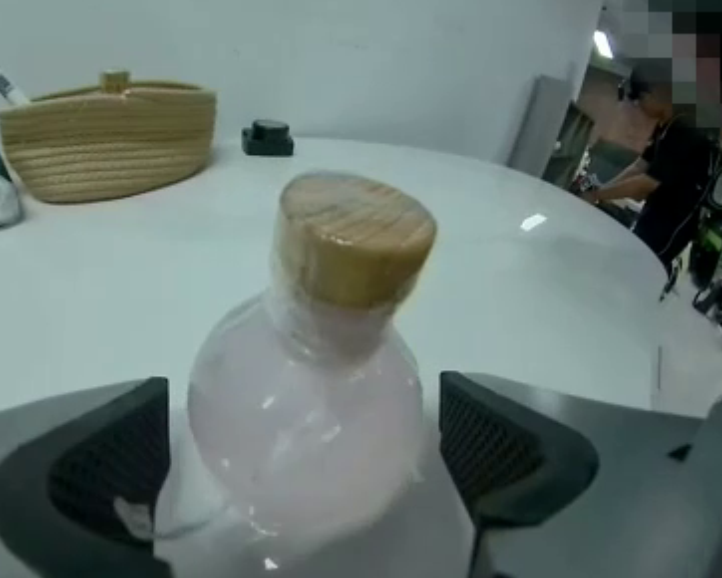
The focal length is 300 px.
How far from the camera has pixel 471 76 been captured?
662 mm

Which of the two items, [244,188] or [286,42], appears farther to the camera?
[286,42]

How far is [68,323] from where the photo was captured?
116 millimetres

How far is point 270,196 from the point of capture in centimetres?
27.5

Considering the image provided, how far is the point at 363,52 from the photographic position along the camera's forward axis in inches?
16.94

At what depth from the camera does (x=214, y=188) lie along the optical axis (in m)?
0.261

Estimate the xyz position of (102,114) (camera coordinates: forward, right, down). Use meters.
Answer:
(0.160, -0.205, -0.135)

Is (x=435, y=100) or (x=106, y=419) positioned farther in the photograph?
(x=435, y=100)

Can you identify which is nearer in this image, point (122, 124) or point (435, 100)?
point (122, 124)

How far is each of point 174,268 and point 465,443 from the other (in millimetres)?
182

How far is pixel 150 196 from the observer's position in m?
0.224

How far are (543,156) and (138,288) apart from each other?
128.5 cm

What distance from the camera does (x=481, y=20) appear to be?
1.827 feet

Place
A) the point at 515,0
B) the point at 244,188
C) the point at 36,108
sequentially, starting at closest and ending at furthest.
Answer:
1. the point at 36,108
2. the point at 244,188
3. the point at 515,0

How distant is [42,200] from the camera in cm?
16.8

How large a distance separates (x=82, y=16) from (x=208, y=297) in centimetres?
35.7

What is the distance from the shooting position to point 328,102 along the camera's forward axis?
454 millimetres

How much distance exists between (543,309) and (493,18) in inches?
31.62

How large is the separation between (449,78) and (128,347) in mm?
794

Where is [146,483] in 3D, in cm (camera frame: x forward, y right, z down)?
(6.2, -5.3, 5.4)

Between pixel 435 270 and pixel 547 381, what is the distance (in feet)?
0.379

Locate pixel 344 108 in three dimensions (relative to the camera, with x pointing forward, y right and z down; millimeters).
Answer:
(483, -22, -325)

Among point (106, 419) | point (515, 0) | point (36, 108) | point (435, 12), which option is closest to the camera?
point (106, 419)
